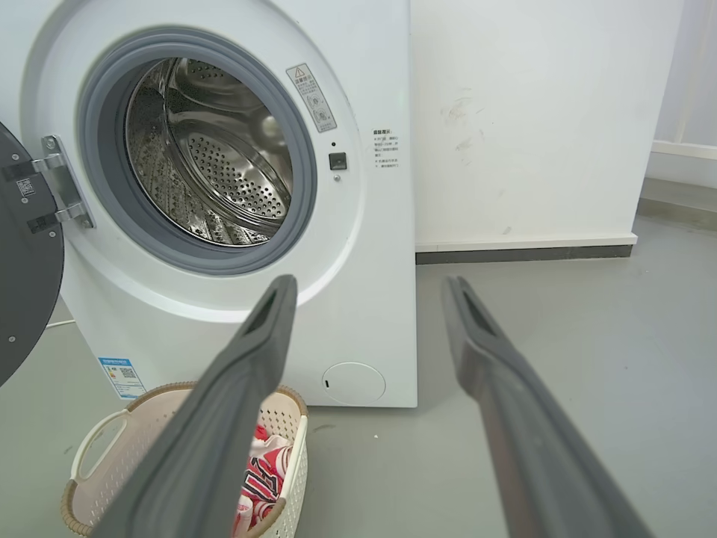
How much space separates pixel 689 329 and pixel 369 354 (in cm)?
76.9

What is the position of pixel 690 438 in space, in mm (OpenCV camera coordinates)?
(561, 287, 599)

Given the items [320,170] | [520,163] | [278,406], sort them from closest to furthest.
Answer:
[320,170] → [278,406] → [520,163]

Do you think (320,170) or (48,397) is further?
(48,397)

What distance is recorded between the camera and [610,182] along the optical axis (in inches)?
40.03

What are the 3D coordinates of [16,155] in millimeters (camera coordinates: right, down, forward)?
(-452, -151, 474)

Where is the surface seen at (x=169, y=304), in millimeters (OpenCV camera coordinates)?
(-320, 59, 625)

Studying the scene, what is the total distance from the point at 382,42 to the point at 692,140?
1557 millimetres

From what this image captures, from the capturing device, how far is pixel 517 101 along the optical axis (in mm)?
943

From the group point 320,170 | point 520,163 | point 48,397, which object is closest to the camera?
point 320,170

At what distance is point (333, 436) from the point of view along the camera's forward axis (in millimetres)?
684

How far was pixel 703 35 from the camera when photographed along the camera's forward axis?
1.184m

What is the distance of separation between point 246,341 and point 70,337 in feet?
4.125

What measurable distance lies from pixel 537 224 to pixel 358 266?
78.5 centimetres

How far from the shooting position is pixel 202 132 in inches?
34.04

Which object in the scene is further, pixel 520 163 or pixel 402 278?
pixel 520 163

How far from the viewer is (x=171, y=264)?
59.9 centimetres

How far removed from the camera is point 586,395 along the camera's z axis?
70.0 centimetres

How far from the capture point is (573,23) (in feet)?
2.779

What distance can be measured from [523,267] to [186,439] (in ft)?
3.936

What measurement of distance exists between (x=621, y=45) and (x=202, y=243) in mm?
1059

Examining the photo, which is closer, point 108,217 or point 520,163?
point 108,217

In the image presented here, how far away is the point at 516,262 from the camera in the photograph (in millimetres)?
1164
